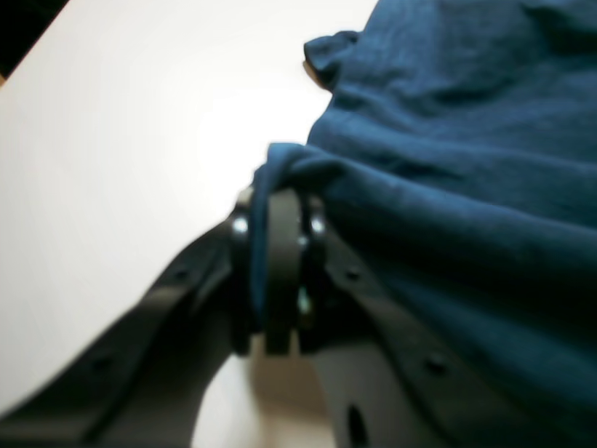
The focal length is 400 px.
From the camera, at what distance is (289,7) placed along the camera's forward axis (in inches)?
12.90

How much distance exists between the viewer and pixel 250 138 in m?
0.274

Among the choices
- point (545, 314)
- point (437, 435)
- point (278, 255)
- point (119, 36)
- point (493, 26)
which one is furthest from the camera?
point (119, 36)

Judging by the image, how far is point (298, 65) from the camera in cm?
29.9

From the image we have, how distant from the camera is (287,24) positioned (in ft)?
1.047

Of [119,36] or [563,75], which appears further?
[119,36]

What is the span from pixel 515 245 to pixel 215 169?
0.592ft

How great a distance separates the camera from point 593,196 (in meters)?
0.177

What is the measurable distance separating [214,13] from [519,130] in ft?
0.840

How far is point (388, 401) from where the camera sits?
65 mm

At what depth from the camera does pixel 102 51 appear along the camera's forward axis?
32.3 cm

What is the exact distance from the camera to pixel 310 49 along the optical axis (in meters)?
0.278

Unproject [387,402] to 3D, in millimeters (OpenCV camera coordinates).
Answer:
(15, 30, 66)

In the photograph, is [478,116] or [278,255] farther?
[478,116]

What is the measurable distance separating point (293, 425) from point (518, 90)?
0.678 feet

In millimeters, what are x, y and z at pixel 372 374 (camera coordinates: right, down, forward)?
(13, 27, 72)

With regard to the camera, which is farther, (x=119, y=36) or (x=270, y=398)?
(x=119, y=36)

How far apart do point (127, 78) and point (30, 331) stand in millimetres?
200

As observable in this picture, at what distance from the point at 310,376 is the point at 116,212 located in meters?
0.161

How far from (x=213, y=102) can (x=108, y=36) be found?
12.9cm

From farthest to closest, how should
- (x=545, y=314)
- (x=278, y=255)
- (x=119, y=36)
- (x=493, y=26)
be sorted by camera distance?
(x=119, y=36)
(x=493, y=26)
(x=545, y=314)
(x=278, y=255)

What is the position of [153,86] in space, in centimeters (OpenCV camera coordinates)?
(-11.2, -10.5, 30.0)

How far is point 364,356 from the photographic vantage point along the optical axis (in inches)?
2.97
